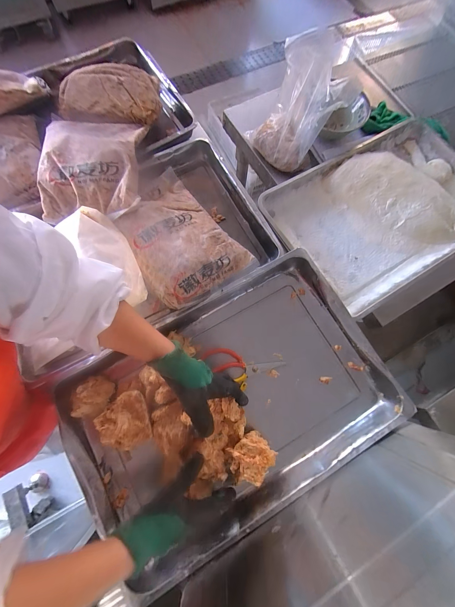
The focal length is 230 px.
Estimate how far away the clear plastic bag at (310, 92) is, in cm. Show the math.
Edge pixels: (342, 39), (252, 147)
Real size ≈ 35.6 cm
Size in the image = √((342 − 252)² + (147 − 39)²) = 141 px
Distance = focal length × real size ÷ size in the image = 230 × 35.6 ÷ 141 = 58.1 cm
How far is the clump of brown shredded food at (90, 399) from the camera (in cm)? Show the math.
Edge pixels: (71, 394), (114, 393)
Real size ≈ 8.0 cm
Size in the image = √((114 − 71)² + (394 − 393)²) = 43 px
Distance = focal length × real size ÷ size in the image = 230 × 8.0 ÷ 43 = 42.8 cm
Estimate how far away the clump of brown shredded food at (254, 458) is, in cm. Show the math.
Edge pixels: (235, 483), (274, 451)
Real size ≈ 9.2 cm
Size in the image = √((274 − 235)² + (483 − 451)²) = 50 px
Distance = focal length × real size ÷ size in the image = 230 × 9.2 ÷ 50 = 42.3 cm
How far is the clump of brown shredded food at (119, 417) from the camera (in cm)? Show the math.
Edge pixels: (99, 438), (147, 409)
Real size ≈ 10.4 cm
Size in the image = √((147 − 99)² + (438 − 409)²) = 56 px
Distance = focal length × real size ÷ size in the image = 230 × 10.4 ÷ 56 = 42.7 cm
